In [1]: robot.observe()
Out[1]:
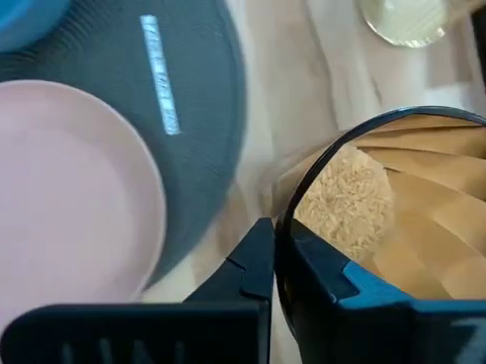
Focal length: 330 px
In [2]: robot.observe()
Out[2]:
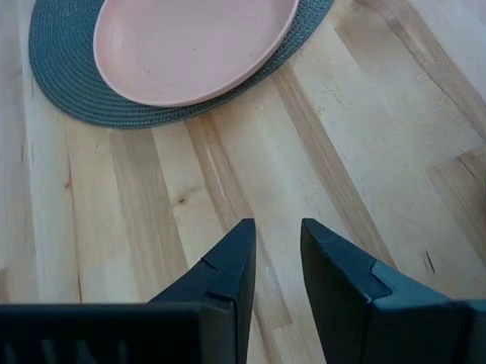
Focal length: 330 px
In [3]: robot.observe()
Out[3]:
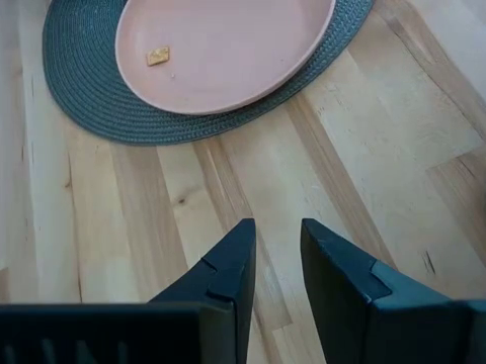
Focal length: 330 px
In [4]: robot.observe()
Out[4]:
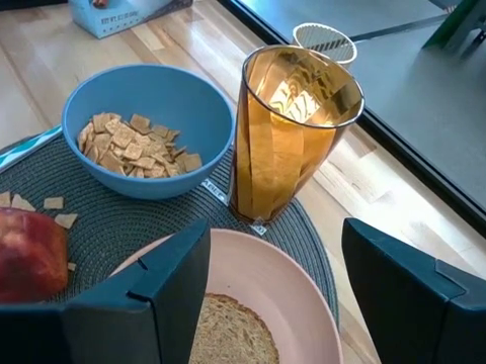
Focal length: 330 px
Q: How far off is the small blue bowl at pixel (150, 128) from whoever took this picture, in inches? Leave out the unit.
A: 14.6
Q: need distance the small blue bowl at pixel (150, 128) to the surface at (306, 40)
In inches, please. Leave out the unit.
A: 8.2
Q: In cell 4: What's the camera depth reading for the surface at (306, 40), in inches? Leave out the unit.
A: 15.2
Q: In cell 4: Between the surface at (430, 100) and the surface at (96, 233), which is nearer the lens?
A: surface at (96, 233)
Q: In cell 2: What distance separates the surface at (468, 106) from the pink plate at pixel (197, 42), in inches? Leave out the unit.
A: 8.5
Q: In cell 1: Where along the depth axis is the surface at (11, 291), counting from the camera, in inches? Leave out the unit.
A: 10.7
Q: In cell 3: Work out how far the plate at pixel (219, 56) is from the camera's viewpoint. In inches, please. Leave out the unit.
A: 11.0
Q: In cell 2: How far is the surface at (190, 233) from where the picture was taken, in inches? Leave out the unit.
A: 9.7
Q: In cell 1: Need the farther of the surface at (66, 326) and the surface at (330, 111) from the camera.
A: surface at (330, 111)
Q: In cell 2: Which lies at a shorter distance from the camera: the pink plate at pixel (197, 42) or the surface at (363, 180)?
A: surface at (363, 180)
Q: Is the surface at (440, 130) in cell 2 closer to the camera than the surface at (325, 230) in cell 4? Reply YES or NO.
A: YES.
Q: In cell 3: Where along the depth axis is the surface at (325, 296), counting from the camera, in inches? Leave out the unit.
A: 3.3
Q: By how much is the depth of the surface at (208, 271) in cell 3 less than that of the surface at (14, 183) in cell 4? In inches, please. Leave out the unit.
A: 9.6
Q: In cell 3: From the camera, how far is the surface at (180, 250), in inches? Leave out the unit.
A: 9.9
